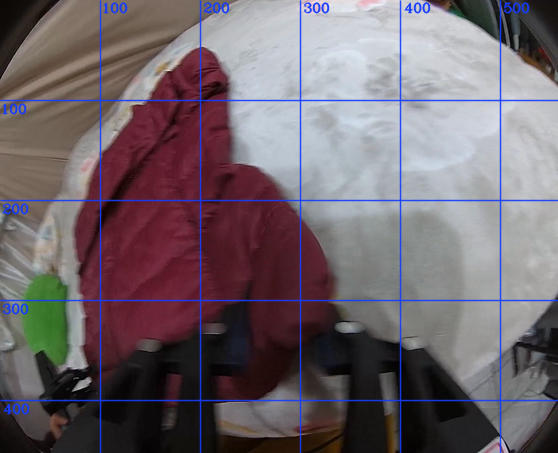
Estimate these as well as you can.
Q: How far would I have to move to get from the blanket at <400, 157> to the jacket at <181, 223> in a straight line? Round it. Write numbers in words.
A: nineteen centimetres
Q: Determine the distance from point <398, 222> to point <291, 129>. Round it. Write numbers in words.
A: twelve centimetres
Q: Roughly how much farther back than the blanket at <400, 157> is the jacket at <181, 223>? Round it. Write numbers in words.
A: seven centimetres
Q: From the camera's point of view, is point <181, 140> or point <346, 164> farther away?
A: point <181, 140>
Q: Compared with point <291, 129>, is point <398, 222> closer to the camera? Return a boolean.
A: true
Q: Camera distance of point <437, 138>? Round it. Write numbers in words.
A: eleven centimetres
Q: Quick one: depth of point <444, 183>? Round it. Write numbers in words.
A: eleven centimetres
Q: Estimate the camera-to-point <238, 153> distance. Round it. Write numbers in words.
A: twenty centimetres
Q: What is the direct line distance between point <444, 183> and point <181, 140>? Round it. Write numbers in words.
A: twenty-seven centimetres
